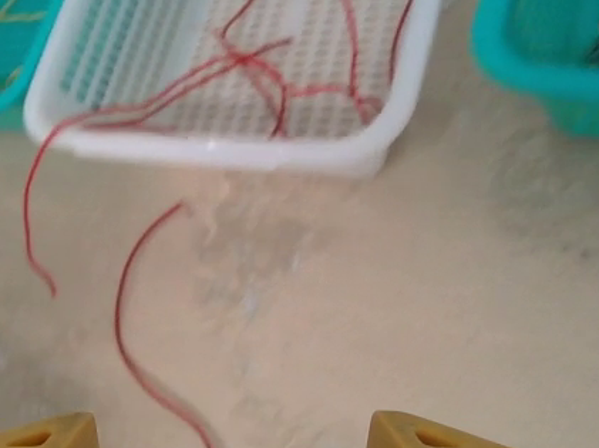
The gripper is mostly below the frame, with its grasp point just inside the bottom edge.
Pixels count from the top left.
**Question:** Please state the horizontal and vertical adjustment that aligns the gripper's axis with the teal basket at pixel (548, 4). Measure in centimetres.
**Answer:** right: 17.1 cm, then up: 4.8 cm

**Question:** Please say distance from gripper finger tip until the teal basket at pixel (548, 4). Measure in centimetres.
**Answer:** 31.7 cm

